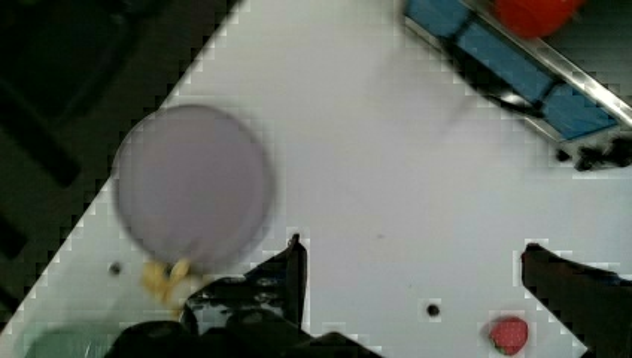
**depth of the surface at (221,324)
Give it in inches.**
4.1in

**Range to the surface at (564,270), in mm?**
145mm

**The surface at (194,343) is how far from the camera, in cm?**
9.6cm

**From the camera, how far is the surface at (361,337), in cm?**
52.3cm

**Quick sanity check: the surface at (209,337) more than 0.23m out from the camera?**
no

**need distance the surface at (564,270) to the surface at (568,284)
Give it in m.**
0.005m

